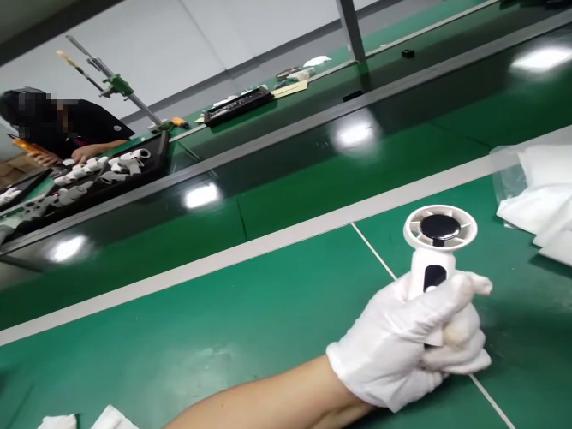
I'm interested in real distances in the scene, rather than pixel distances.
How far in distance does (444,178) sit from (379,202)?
9.5cm

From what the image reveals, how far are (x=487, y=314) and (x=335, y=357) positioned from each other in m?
0.154

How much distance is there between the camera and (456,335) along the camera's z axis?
0.165 m

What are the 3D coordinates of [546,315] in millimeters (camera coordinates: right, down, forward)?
(215, 111, 231)

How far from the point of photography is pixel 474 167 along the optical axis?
14.40 inches

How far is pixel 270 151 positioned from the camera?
1376 millimetres

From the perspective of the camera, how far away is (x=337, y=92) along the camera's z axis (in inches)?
36.90

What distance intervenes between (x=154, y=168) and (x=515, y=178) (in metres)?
0.859

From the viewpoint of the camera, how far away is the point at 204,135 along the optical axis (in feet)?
3.328

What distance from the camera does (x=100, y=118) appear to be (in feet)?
4.418

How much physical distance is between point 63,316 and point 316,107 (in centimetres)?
101.5

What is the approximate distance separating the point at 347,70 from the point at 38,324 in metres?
1.213

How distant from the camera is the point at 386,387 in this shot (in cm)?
16.8

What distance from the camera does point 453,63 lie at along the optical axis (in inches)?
24.30

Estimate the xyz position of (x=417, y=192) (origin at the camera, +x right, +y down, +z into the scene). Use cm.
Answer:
(17.9, -4.0, 37.2)

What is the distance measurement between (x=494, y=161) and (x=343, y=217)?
0.218m

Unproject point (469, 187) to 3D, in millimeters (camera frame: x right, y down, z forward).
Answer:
(233, -46, 347)

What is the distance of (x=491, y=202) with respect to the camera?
320 mm
